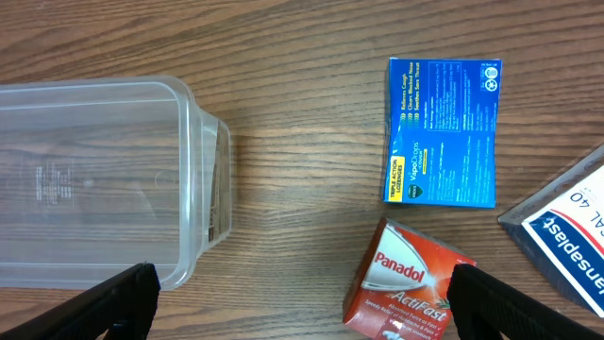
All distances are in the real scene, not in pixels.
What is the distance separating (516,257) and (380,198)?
0.117 m

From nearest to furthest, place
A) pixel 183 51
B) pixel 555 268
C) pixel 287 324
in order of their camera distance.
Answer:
1. pixel 555 268
2. pixel 287 324
3. pixel 183 51

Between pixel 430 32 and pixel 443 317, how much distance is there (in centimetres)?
23.0

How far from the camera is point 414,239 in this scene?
0.230m

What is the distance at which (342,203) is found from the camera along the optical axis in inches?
10.57

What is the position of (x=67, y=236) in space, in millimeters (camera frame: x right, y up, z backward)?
(-236, -69, -308)

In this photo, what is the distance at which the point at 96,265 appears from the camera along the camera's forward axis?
11.87 inches

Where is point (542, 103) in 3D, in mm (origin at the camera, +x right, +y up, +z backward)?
(198, 53, -247)

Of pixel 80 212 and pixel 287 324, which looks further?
pixel 80 212

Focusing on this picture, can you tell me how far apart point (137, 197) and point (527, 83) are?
0.363 meters

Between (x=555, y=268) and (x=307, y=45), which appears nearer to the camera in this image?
(x=555, y=268)

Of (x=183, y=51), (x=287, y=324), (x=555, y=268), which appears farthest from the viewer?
(x=183, y=51)

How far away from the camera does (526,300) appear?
6.7 cm

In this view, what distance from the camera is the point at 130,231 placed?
29.8 centimetres

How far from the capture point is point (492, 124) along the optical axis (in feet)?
0.736

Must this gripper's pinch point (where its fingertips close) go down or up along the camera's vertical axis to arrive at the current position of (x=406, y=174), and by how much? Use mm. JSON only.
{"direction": "up", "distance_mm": 31}

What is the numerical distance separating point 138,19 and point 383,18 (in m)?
0.239

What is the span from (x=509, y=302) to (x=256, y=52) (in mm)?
272

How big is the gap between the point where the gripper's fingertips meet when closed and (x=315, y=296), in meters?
0.192

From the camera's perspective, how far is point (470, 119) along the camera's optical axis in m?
0.226

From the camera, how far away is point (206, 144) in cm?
22.0

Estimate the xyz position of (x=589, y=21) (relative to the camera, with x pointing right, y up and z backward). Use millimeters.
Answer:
(232, 118, -244)

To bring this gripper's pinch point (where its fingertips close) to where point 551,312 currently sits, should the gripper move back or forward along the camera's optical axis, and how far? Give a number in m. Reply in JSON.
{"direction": "back", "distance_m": 0.032}

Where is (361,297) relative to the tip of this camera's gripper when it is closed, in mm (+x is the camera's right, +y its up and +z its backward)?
(48, -62, -136)

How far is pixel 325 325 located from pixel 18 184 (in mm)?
344

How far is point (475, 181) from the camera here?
0.735ft

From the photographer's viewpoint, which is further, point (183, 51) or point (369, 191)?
point (183, 51)
